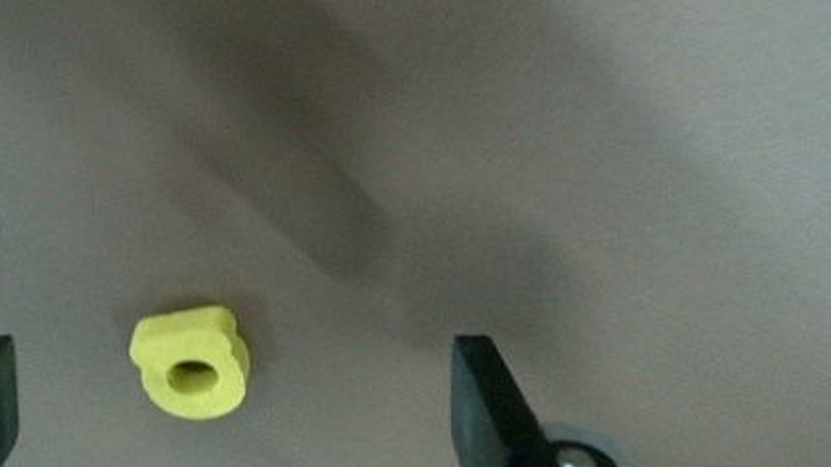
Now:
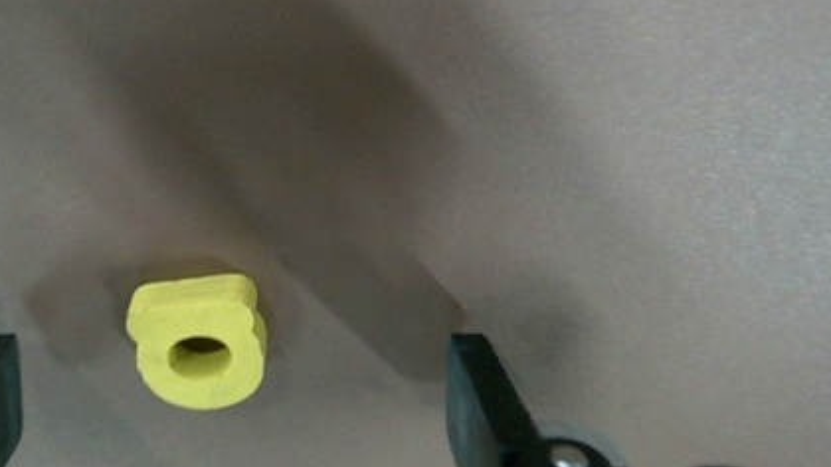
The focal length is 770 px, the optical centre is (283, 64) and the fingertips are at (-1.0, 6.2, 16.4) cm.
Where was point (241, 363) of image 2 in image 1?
[226, 380]
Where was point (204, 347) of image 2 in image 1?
[197, 367]
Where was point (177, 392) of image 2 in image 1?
[176, 405]
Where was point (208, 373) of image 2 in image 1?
[201, 389]
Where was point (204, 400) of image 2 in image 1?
[200, 411]
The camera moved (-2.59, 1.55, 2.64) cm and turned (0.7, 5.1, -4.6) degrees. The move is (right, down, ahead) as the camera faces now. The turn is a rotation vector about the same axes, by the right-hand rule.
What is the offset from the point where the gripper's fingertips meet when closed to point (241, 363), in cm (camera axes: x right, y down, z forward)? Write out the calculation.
Match in image 1: (226, 380)
Lens distortion: small
With the camera's turn undone = (226, 380) rotated by (-0.7, -5.1, 4.6) degrees = (130, 386)
Disparity in x = 130 - 241 = -111 px
Pixels from centre = 130 - 283 = -153 px
Depth = (focal length * move right - pixels from centre * move ahead) / disparity = (770 * (-2.59) - (-153) * 2.64) / (-111) = (-1994.3 - (-403.92)) / (-111) = -1590.38 / (-111) = 14.3 cm
Right of the camera = (x - centre x) * depth / focal length = (241 - 283) * 14.3 / 770 = -0.8 cm
Down from the camera = (y - centre y) * depth / focal length = (363 - 64) * 14.3 / 770 = 5.6 cm
From the fingertips = (right, down, depth) - fingertips = (-0.8, 5.6, 14.3) - (-1.0, 6.2, 16.4) = (0.2, -0.6, -2.1) cm
Between the fingers? yes
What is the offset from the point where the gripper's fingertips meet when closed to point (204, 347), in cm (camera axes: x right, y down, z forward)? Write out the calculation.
Match in image 1: (197, 367)
Lens distortion: small
With the camera's turn undone = (197, 367) rotated by (-0.7, -5.1, 4.6) degrees = (101, 372)
Disparity in x = 101 - 204 = -103 px
Pixels from centre = 101 - 283 = -182 px
Depth = (focal length * move right - pixels from centre * move ahead) / disparity = (770 * (-2.59) - (-182) * 2.64) / (-103) = (-1994.3 - (-480.48)) / (-103) = -1513.82 / (-103) = 14.7 cm
Right of the camera = (x - centre x) * depth / focal length = (204 - 283) * 14.7 / 770 = -1.5 cm
Down from the camera = (y - centre y) * depth / focal length = (347 - 64) * 14.7 / 770 = 5.4 cm
From the fingertips = (right, down, depth) - fingertips = (-1.5, 5.4, 14.7) - (-1.0, 6.2, 16.4) = (-0.5, -0.8, -1.7) cm
Between the fingers? yes
